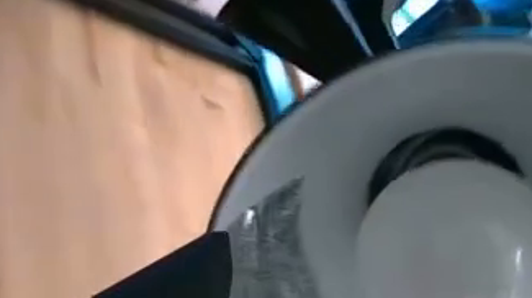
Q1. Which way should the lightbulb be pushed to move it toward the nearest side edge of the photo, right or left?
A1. Right.

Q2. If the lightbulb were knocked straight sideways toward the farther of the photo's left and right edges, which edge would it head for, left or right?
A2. Left.

